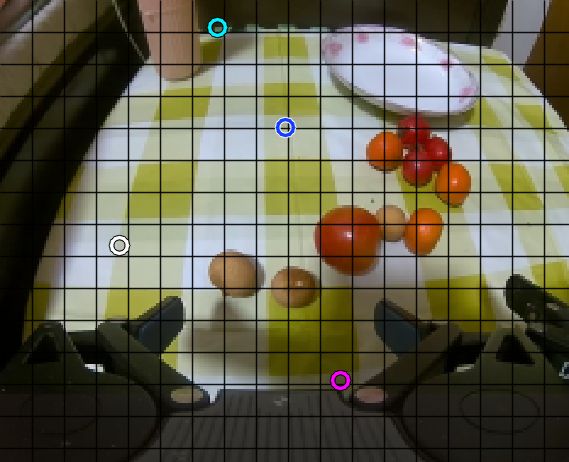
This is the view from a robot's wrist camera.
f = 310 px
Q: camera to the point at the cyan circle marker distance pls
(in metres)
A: It's roughly 0.378 m from the lens.
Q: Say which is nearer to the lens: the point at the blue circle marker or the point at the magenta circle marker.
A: The point at the magenta circle marker sits closer.
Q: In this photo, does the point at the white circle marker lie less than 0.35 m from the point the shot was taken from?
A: Yep.
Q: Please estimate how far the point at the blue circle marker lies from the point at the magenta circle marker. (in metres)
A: 0.214 m
